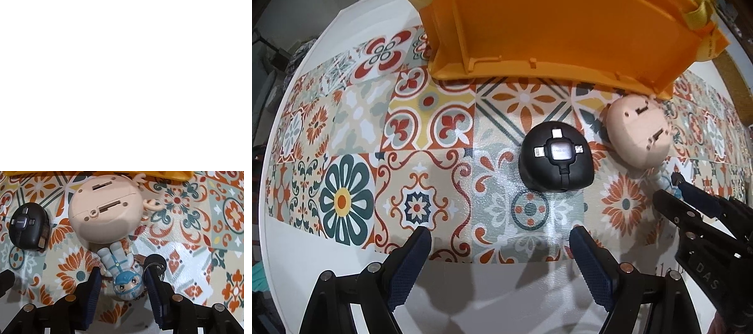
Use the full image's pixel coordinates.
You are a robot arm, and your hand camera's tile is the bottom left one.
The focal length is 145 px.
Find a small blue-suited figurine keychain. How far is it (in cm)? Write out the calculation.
Pixel: (124, 274)
Edges: (110, 245), (132, 299)
Size in pixels = √((132 − 110)² + (299 − 245)²) = 58 px
True size ≈ 4.9 cm
Depth = focal length × true size ÷ size in pixels = 145 × 4.9 ÷ 58 = 12.2 cm
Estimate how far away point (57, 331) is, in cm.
4.8
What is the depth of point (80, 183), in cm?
16.7
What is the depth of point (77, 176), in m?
0.170
